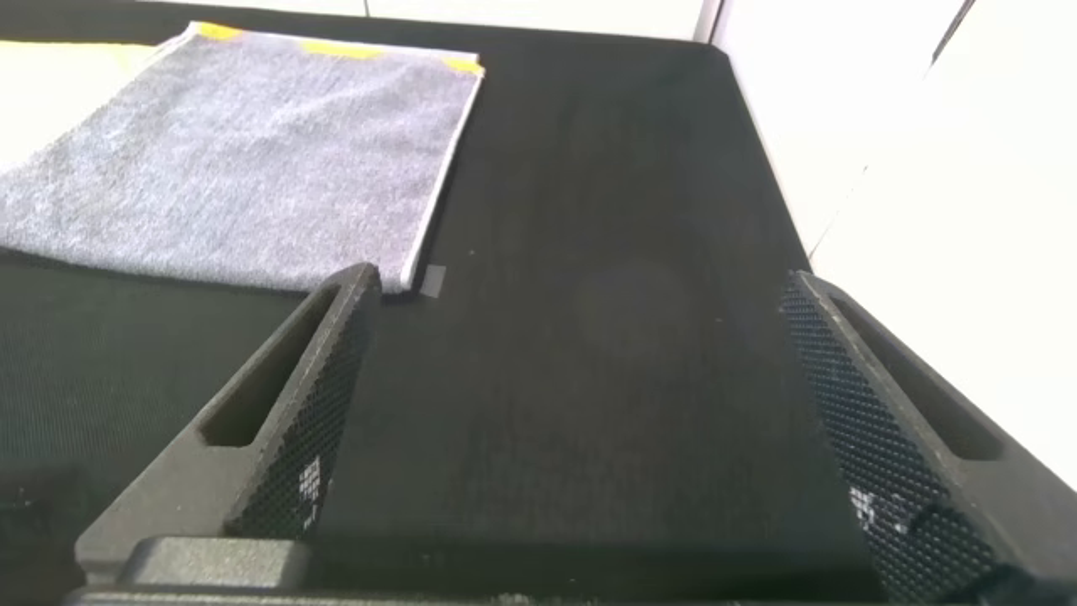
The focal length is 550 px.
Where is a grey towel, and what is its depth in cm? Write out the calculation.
Location: (248, 175)
Edges: (64, 136), (442, 181)
Size in the image = sqrt((442 - 64)**2 + (181 - 136)**2) = 381 px
Physical size ~ 32.8 cm
Distance from the camera = focal length * physical size / size in the image = 550 * 32.8 / 381 = 47.3 cm
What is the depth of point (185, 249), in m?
0.393
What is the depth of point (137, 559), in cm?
6.3
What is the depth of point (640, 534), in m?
0.290
